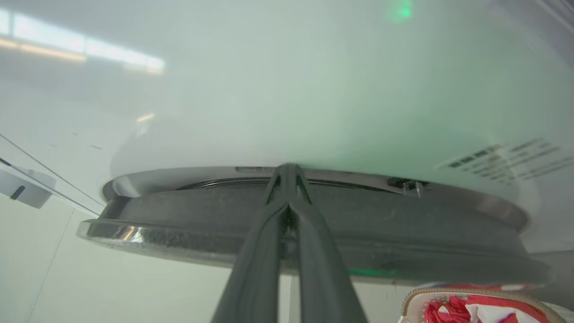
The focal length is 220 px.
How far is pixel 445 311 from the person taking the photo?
445 millimetres

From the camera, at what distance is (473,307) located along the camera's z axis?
0.402m

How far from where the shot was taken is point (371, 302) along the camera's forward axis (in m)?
0.760
